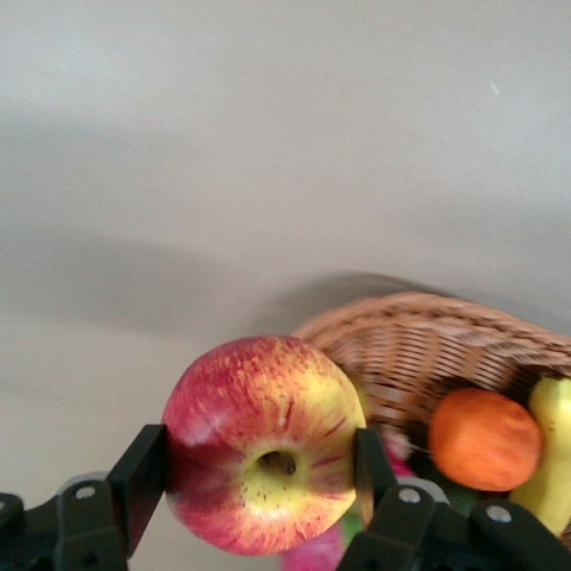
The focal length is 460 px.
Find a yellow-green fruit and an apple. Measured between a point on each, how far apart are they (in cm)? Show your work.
Yellow-green fruit: pixel (551, 494), depth ≈ 32.7 cm
Apple: pixel (263, 416), depth ≈ 14.0 cm
Offset across the image ≈ 22.3 cm
Depth offset = 32.7 − 14.0 = 18.7 cm
Distance = √(offset across the image² + depth offset²) = √(22.3² + 18.7²) = 29.1 cm
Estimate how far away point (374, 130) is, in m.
0.32
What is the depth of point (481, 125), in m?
0.31
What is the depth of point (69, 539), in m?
0.09
